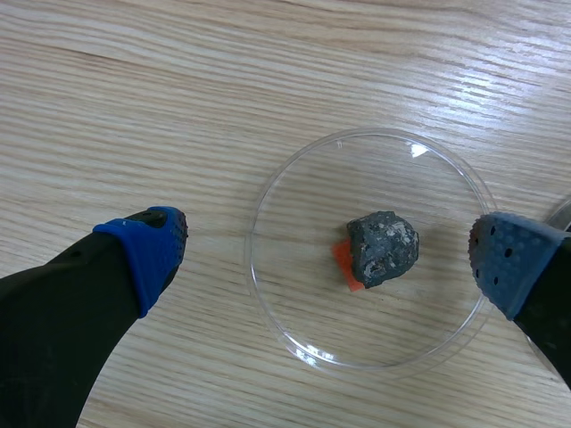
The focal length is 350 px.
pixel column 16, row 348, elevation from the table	8.6 cm
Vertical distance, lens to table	13.8 cm
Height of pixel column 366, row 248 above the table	1.9 cm
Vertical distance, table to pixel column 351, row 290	0.0 cm
